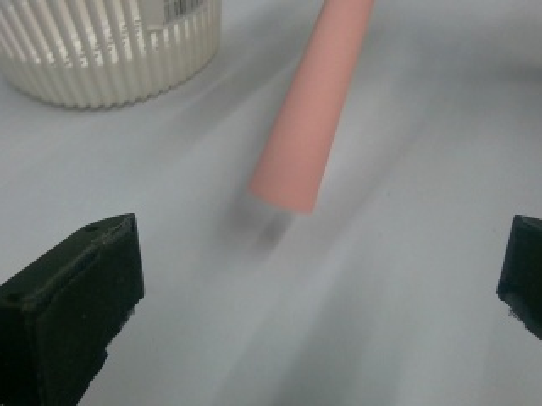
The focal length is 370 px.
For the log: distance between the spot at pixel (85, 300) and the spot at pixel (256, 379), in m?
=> 0.091 m
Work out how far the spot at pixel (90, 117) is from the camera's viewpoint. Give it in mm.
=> 224 mm
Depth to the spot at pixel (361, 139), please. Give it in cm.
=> 22.9 cm
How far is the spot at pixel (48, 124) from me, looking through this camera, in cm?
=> 21.8 cm
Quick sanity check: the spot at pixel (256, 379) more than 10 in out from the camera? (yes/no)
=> no
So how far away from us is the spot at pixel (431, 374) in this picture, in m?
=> 0.143 m
